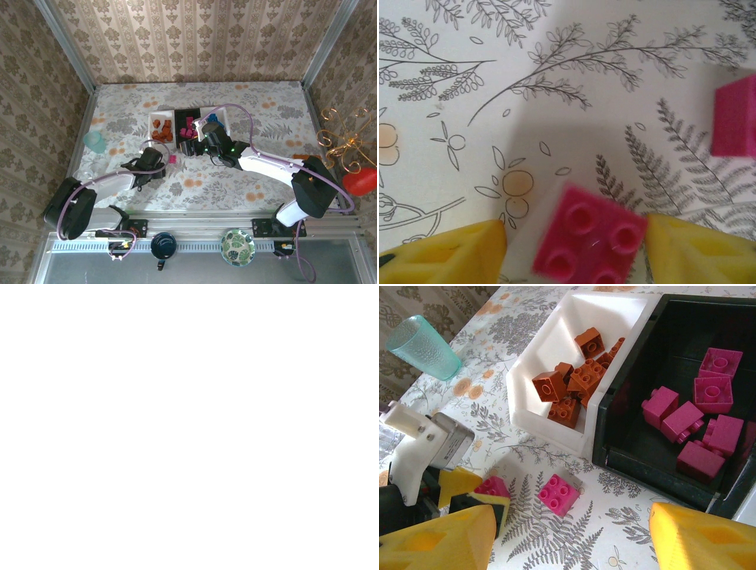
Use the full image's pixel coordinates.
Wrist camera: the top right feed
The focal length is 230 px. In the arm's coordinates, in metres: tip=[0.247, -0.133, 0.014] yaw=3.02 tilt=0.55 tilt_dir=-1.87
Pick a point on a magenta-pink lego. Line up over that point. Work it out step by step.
Magenta-pink lego: at (588, 236)
Spot straight below the gripper: (573, 226)
Gap right in the image ~ 0.003 m
Gap up in the image ~ -0.001 m
Image right, in the arm's axes = (cos(yaw), sin(yaw)) = (cos(3.02), sin(3.02)) = (-0.993, 0.121)
Image up, in the arm's axes = (-sin(yaw), cos(yaw)) = (-0.121, -0.993)
Move = gap right * image right + gap up * image up = 0.003 * (-0.993, 0.121) + (-0.001) * (-0.121, -0.993) = (-0.003, 0.001) m
Goal = tip + move = (0.247, -0.133) + (-0.003, 0.001) = (0.244, -0.132) m
Length of the move = sqrt((-0.003)**2 + 0.001**2) = 0.003 m
Lined up before the move (within 0.02 m)? 0.003 < 0.02, so yes
